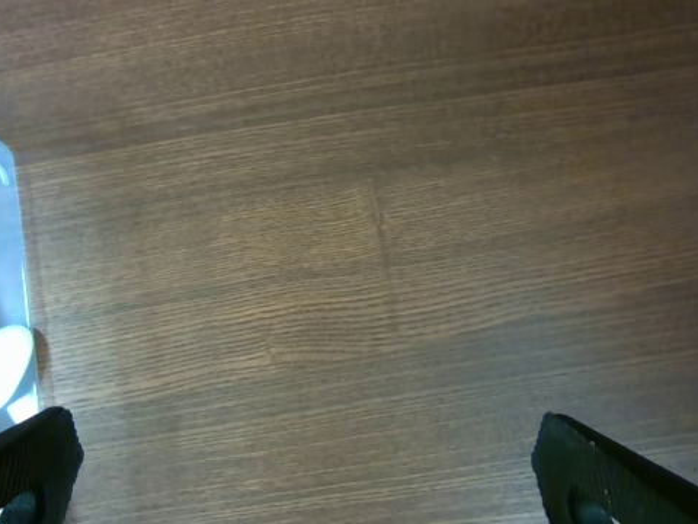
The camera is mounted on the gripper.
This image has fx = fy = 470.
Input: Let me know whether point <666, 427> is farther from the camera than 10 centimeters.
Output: Yep
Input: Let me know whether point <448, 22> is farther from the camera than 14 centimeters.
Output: Yep
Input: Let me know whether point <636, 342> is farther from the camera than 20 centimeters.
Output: Yep
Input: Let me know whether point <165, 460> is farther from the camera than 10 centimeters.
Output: Yep
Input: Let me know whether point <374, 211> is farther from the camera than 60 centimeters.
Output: Nope
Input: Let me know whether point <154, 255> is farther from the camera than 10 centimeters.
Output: Yep
